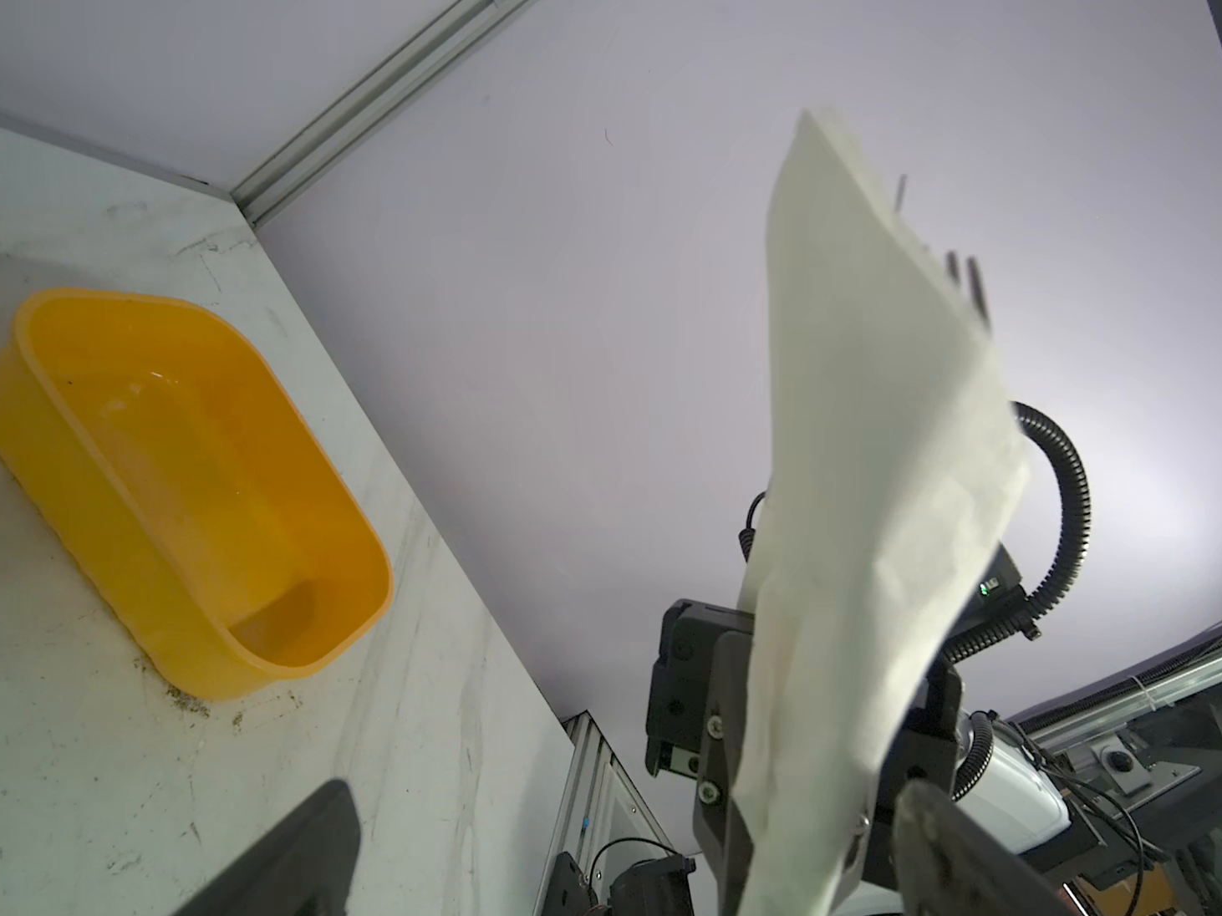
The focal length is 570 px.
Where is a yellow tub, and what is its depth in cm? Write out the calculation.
Pixel: (144, 426)
Opposite edges: (74, 556), (289, 400)
Size in pixels = √((289 − 74)² + (556 − 400)²) = 266 px
Actual size ≈ 16.6 cm
Distance from the camera = focal length × actual size / size in pixels = 570 × 16.6 / 266 = 35.6 cm
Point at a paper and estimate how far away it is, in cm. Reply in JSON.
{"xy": [924, 541], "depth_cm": 7.8}
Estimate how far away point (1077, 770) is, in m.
0.718
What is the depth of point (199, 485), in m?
0.410
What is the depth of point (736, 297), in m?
0.656
